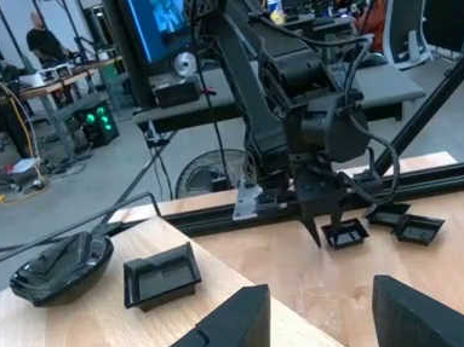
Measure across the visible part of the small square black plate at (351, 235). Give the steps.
Physical span: about 6.1 cm
Edges: (326, 238), (365, 229)
Span in pixels = sqrt((365 - 326)^2 + (238 - 229)^2) = 40 px
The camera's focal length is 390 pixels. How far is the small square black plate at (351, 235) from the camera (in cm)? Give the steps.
Distance from the camera = focal length * physical span / span in pixels = 390 * 6.1 / 40 = 59.5 cm
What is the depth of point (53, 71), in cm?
390.1
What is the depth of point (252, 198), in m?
0.736
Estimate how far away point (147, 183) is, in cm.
326.5
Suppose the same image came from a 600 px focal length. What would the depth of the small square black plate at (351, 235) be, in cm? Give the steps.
Distance from the camera = focal length * physical span / span in pixels = 600 * 6.1 / 40 = 91.5 cm
